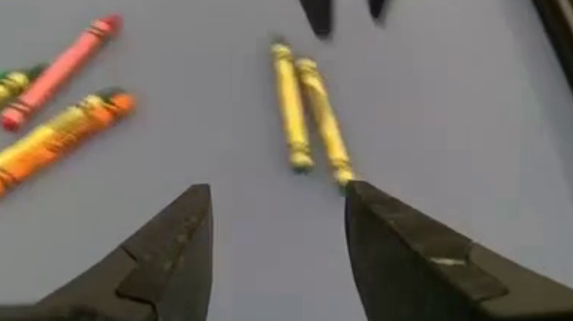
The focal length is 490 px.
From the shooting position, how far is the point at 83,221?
21.9 centimetres

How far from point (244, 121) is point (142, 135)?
0.055 meters

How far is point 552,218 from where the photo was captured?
10.96 inches

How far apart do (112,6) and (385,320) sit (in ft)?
0.838

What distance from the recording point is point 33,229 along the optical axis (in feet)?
0.694

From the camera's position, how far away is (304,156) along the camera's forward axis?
0.254 metres

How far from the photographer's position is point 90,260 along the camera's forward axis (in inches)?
8.33

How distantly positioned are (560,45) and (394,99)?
13.2cm

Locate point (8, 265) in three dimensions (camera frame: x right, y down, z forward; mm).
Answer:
(-121, 46, 202)

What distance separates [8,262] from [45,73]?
0.324 ft

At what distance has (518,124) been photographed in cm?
30.5

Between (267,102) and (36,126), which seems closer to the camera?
(36,126)

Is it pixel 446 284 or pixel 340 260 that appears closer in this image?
pixel 446 284

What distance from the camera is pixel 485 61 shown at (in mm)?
323

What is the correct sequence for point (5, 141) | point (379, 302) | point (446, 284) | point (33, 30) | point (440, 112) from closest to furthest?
1. point (446, 284)
2. point (379, 302)
3. point (5, 141)
4. point (33, 30)
5. point (440, 112)

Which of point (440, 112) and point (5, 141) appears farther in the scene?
point (440, 112)

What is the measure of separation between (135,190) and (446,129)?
17.7 cm

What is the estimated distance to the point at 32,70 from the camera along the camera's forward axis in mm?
242

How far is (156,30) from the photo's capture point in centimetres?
27.8

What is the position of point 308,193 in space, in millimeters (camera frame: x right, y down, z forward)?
(10, 16, 252)

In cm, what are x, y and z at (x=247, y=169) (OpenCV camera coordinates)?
(-2.1, 0.4, 25.0)

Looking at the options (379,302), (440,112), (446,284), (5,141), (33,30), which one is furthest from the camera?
(440,112)

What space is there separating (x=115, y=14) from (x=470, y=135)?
21.8 cm
